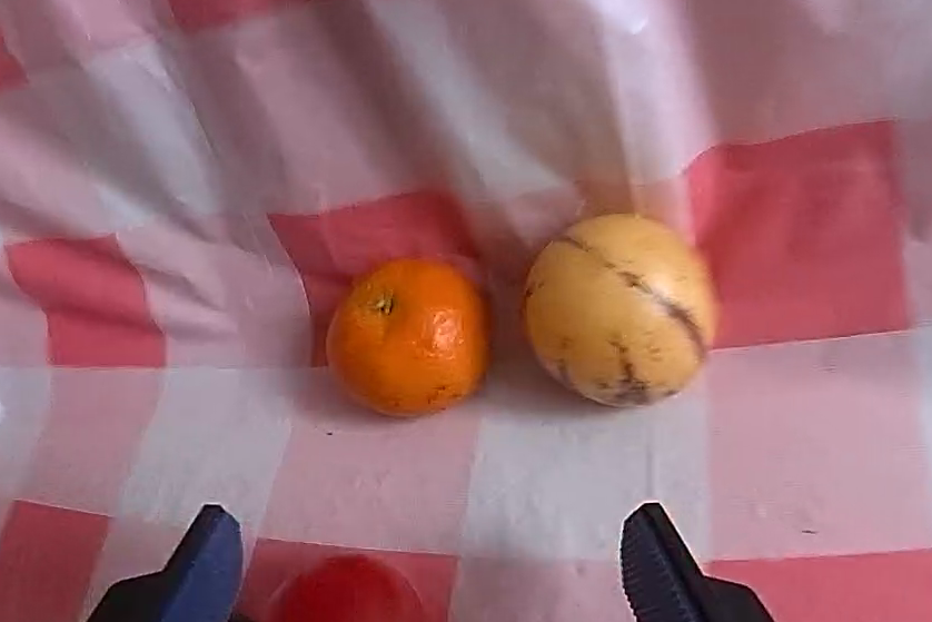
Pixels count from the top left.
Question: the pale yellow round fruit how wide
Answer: 4.4 cm

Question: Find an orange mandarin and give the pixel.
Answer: (407, 335)

